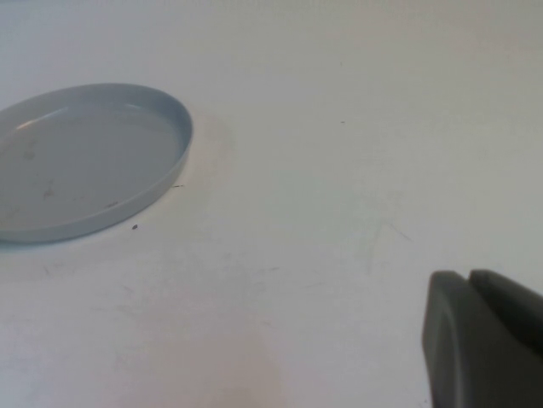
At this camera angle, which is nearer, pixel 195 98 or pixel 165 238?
pixel 165 238

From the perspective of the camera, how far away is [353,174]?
0.383m

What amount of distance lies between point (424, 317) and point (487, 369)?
21.2 cm

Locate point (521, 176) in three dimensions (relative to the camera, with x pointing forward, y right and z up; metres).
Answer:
(0.369, 0.176, 0.019)

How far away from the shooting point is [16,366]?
27.2cm

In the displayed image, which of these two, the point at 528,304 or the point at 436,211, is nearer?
the point at 528,304

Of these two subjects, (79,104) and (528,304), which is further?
(79,104)

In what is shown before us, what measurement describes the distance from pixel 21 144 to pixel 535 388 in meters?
0.455

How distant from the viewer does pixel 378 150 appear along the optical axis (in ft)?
1.331

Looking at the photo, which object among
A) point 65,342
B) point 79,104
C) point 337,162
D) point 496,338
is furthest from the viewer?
point 79,104

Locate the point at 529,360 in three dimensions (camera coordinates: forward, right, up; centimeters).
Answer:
(7.8, 3.9, -2.4)

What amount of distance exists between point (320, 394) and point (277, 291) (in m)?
0.069

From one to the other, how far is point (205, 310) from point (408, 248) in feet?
0.425

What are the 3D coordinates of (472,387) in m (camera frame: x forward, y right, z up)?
(0.071, 0.027, -0.025)

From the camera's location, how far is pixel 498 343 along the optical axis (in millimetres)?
83

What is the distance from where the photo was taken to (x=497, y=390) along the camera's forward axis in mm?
69

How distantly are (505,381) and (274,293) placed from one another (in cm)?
23.2

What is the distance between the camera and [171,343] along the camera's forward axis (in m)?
0.277

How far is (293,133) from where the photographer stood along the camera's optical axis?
43.4 cm

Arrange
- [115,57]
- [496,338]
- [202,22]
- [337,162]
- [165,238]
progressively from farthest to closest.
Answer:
[202,22] > [115,57] > [337,162] > [165,238] > [496,338]

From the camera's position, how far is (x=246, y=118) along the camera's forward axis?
1.509ft

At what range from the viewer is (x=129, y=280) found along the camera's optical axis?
0.315 metres

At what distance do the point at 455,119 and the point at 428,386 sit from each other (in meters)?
0.255
